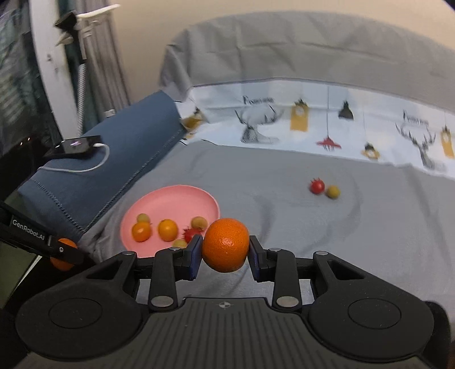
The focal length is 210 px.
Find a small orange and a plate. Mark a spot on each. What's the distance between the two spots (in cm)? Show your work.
Small orange: pixel (226, 240), depth ≈ 12.0 cm
Plate: pixel (181, 203), depth ≈ 45.2 cm
Difference in the image plane ≈ 9.8 cm
Depth difference = 45.2 − 12.0 = 33.2 cm
Total distance = √(difference in the image plane² + depth difference²) = √(9.8² + 33.2²) = 34.6 cm
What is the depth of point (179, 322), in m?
0.048
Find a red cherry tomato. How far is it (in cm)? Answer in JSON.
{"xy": [316, 187], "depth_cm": 43.3}
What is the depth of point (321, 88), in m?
0.603
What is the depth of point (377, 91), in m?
0.541
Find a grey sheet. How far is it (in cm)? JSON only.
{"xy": [389, 223], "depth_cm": 33.4}
